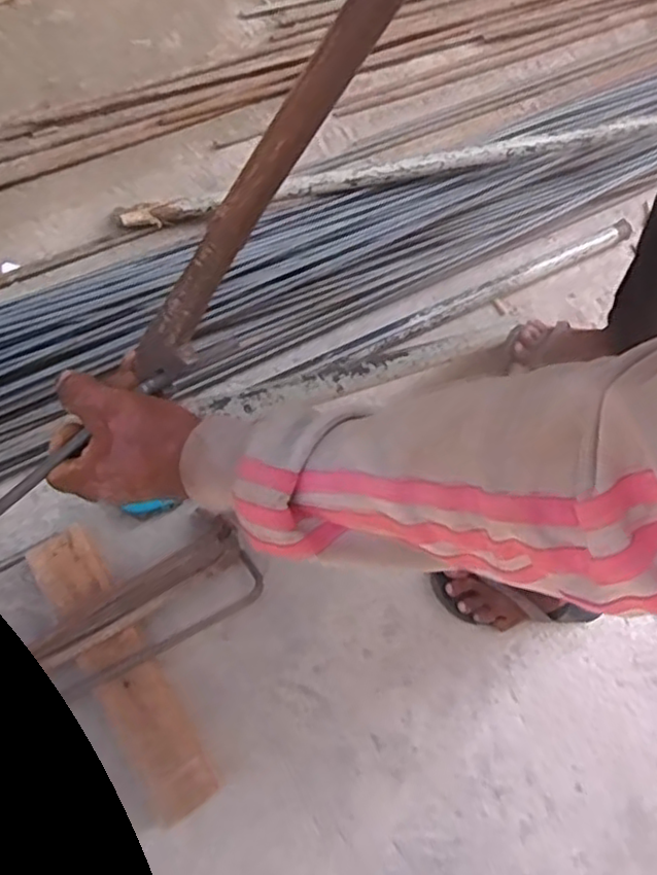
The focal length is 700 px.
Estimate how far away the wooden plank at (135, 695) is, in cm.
80.5
